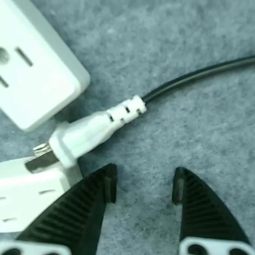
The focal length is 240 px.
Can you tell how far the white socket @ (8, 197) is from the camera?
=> 10.2 centimeters
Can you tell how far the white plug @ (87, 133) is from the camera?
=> 9.1 centimeters
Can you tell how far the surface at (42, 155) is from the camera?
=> 9.3 centimeters
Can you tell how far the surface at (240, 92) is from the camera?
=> 10.1 centimeters
